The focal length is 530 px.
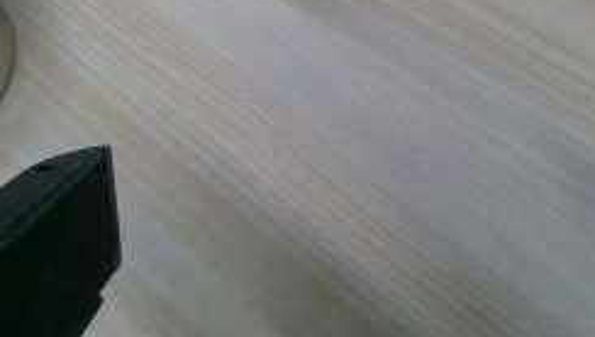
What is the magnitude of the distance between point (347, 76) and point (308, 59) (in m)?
0.01

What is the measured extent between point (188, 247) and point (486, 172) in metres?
0.08

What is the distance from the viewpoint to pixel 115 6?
0.511ft

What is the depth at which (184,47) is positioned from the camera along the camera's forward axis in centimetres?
15.1

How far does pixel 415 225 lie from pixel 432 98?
36mm

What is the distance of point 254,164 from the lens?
0.465 feet

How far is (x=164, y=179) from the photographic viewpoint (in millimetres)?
142

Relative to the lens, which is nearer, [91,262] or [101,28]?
[91,262]

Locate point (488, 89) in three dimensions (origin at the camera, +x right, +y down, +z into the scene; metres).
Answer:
(0.054, -0.022, 0.145)

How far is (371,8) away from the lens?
0.501ft

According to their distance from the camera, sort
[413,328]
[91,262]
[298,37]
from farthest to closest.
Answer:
[298,37] > [413,328] > [91,262]

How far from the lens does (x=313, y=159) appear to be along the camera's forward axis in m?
0.14

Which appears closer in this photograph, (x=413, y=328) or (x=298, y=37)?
(x=413, y=328)

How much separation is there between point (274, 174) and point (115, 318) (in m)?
0.05

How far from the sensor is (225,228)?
0.14 meters

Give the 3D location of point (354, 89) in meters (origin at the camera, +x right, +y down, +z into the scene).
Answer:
(0.016, -0.022, 0.146)

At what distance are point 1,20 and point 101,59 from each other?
0.093ft

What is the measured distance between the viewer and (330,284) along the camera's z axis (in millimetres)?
133

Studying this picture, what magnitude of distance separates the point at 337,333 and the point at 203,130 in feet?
0.20

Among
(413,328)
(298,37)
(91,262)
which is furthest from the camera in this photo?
(298,37)

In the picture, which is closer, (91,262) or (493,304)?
(91,262)

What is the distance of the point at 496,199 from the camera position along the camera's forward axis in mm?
137

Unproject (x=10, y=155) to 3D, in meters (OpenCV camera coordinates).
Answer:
(-0.076, -0.004, 0.145)
